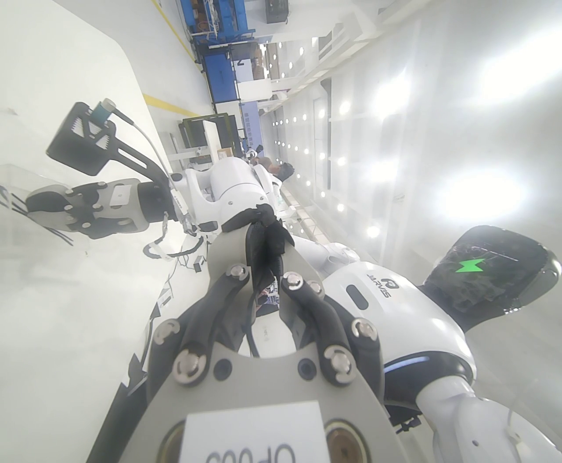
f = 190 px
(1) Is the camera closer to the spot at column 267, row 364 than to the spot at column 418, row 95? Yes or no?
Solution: yes
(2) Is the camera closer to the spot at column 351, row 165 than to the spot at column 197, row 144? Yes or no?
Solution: no
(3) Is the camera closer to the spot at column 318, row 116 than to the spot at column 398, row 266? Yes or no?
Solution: no
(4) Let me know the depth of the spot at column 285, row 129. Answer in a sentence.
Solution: From the viewpoint of this photo, the spot at column 285, row 129 is 6.76 meters away.
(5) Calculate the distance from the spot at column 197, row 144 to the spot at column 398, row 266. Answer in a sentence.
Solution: The actual distance between the spot at column 197, row 144 and the spot at column 398, row 266 is close to 4.95 meters.
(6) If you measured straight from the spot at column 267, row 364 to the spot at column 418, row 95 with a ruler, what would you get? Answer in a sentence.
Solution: The vector from the spot at column 267, row 364 to the spot at column 418, row 95 has a length of 5.20 meters.
